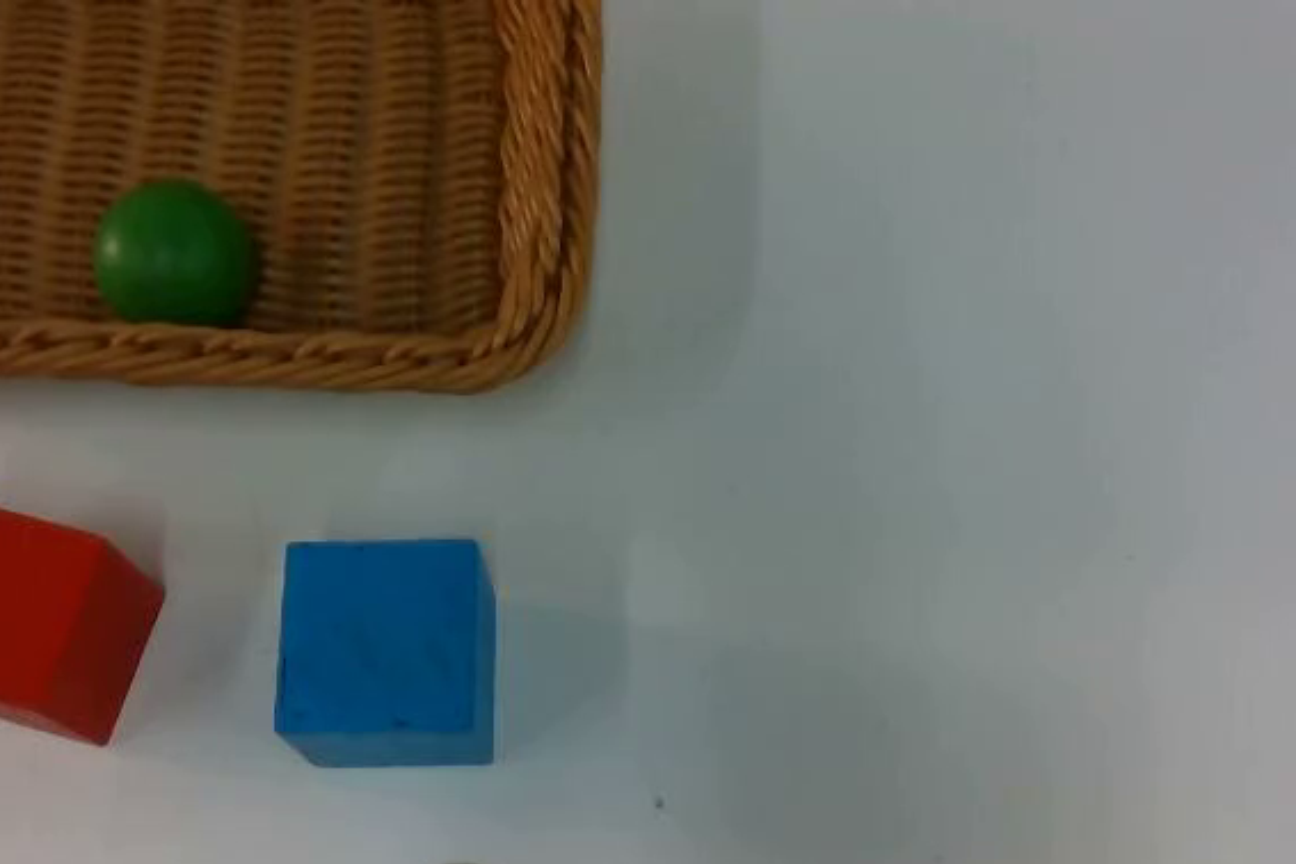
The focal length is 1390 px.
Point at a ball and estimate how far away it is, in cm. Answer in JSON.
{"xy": [172, 254], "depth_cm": 38.1}
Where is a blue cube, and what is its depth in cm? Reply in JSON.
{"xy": [387, 652], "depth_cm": 34.1}
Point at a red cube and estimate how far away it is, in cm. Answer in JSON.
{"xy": [14, 620], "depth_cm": 35.2}
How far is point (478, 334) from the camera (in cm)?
35.9
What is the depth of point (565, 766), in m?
0.381
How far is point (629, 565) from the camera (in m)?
0.398
